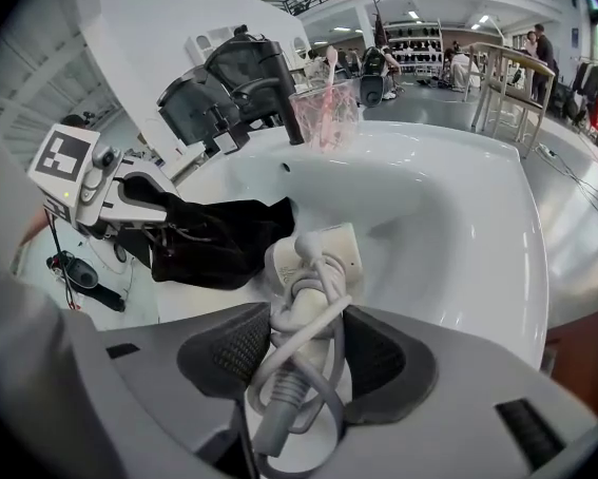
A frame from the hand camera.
**Question:** Depth estimate for the surface at (377,285), please. (Unit: m) Tell me briefly.
**Answer:** Looks like 0.189 m.

**Question:** Depth estimate for the surface at (194,115), please. (Unit: m) Tell me briefly.
**Answer:** Looks like 1.011 m.

**Question:** Depth estimate for the surface at (436,235), please. (Unit: m) Tell me briefly.
**Answer:** Looks like 0.117 m.

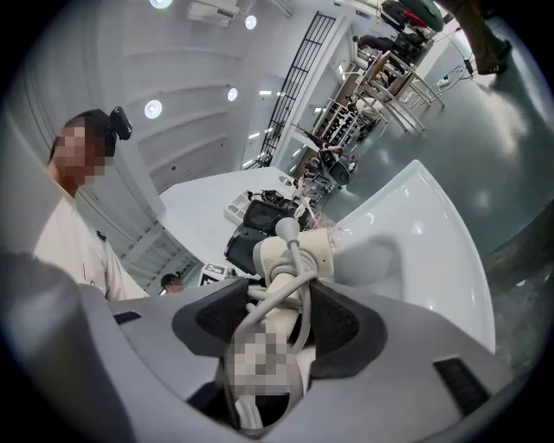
**Question:** Depth estimate for the surface at (244,205), please. (Unit: m) Tell me briefly.
**Answer:** Looks like 3.399 m.

**Question:** Depth estimate for the surface at (342,199), please. (Unit: m) Tell me briefly.
**Answer:** Looks like 2.017 m.

**Question:** Depth estimate for the surface at (364,225), please. (Unit: m) Tell me briefly.
**Answer:** Looks like 0.256 m.

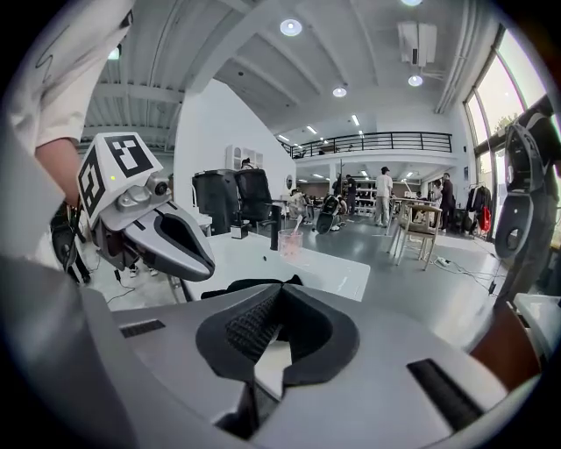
**Question:** Depth estimate for the railed balcony seen at (377,141), please. (Unit: m) Tell me briefly.
**Answer:** Looks like 3.895 m.

**Question:** Depth estimate for the surface at (393,133), please. (Unit: m) Tell me briefly.
**Answer:** Looks like 3.439 m.

**Question:** Depth estimate for the surface at (310,245), please. (Unit: m) Tell me briefly.
**Answer:** Looks like 2.050 m.

